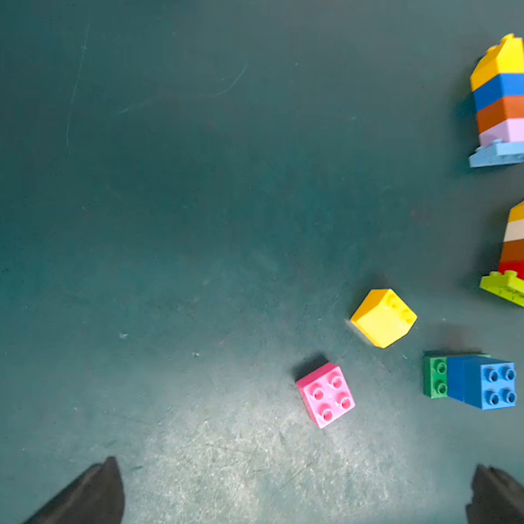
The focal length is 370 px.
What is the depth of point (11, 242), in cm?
23.1
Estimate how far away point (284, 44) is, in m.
0.288
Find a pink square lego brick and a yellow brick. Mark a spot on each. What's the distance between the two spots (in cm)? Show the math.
Pink square lego brick: at (322, 388), depth ≈ 26.2 cm
Yellow brick: at (385, 319), depth ≈ 27.5 cm
Gap in the image plane ≈ 6.5 cm
Depth gap = 27.5 - 26.2 = 1.3 cm
Straight-line distance = √(gap in the image plane² + depth gap²) = √(6.5² + 1.3²) = 6.6 cm
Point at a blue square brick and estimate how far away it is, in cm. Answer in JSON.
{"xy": [479, 376], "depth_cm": 27.5}
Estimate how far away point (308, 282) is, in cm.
28.6
